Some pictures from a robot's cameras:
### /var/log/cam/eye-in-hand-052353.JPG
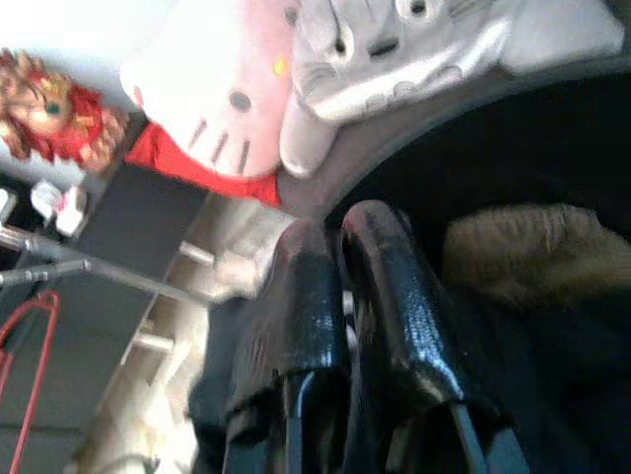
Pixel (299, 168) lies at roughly 27.0 inches from the camera.
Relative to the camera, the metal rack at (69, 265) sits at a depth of 25.7 inches.
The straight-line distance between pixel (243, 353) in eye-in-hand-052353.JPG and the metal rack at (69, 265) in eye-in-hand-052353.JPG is 27.7 inches.
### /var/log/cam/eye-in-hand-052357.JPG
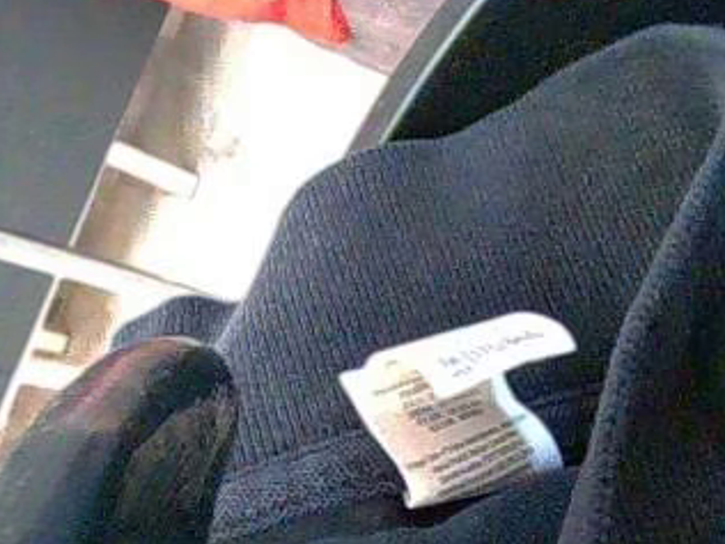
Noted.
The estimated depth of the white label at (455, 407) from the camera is 5.4 inches.
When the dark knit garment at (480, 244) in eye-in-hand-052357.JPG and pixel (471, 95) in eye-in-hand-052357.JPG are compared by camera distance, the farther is pixel (471, 95) in eye-in-hand-052357.JPG.
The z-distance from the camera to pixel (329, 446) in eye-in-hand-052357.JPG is 5.8 inches.
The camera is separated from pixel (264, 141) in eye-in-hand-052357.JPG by 50.8 inches.
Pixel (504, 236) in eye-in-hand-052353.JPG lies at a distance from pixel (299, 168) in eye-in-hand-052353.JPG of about 18.4 inches.
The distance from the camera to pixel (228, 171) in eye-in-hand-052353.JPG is 29.2 inches.
